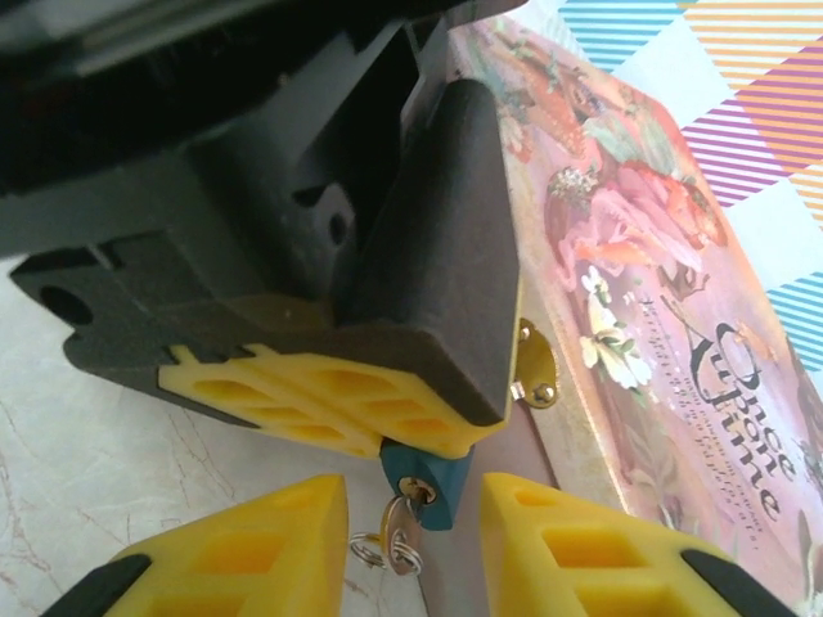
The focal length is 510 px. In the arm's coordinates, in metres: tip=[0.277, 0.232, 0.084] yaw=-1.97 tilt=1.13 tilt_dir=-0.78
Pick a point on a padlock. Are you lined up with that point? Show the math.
Padlock: pixel (436, 489)
Spot straight below the gripper: (402, 503)
Gap right in the picture ≈ 0.005 m
Gap up in the picture ≈ 0.002 m
Picture right, in the arm's axes = (cos(yaw), sin(yaw)) = (cos(-1.97), sin(-1.97)) = (-0.389, -0.921)
Picture up, in the arm's axes = (-sin(yaw), cos(yaw)) = (0.921, -0.389)
Move = gap right × picture right + gap up × picture up = 0.005 × (-0.389, -0.921) + 0.002 × (0.921, -0.389) = (0.000, -0.005) m
Goal = tip + move = (0.277, 0.232) + (0.000, -0.005) = (0.277, 0.227) m
Distance to move = √(0.000² + (-0.005)²) = 0.005 m
Lined up (within 0.02 m)? 0.005 < 0.02, so yes
